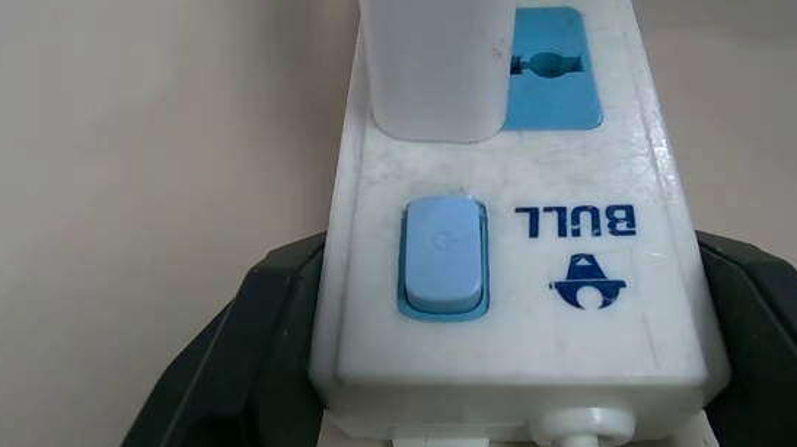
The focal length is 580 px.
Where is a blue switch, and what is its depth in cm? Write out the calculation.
Pixel: (443, 273)
Edge pixels: (404, 254), (481, 254)
Apparent span = 481 - 404 = 77 px
Physical span ≈ 1.1 cm
Depth = focal length × physical span / apparent span = 580 × 1.1 / 77 = 8.3 cm
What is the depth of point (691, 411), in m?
0.082
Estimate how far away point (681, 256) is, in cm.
8.5
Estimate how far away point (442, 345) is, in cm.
7.8
